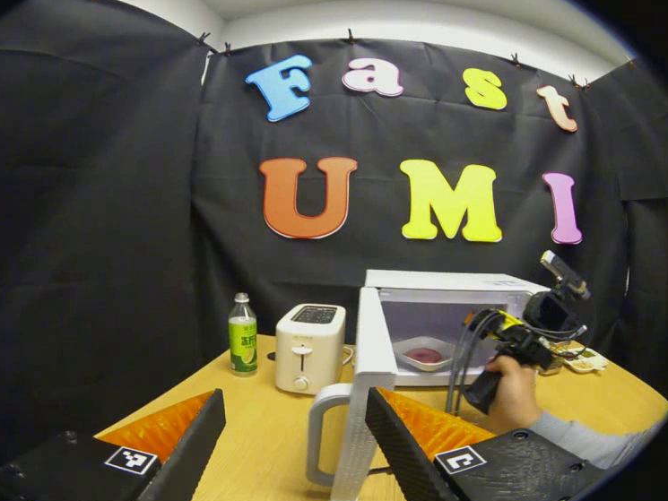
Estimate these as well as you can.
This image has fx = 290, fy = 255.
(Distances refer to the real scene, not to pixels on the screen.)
far object the spot at (327, 170) vs the spot at (150, 205): the spot at (327, 170)
3D distance between the spot at (150, 205) and the spot at (327, 170): 558mm
the spot at (292, 337) to the spot at (318, 274) straight line: 399mm
distance camera to the spot at (436, 252): 861mm
point-to-point distance the spot at (342, 79)–the spot at (436, 252): 782mm
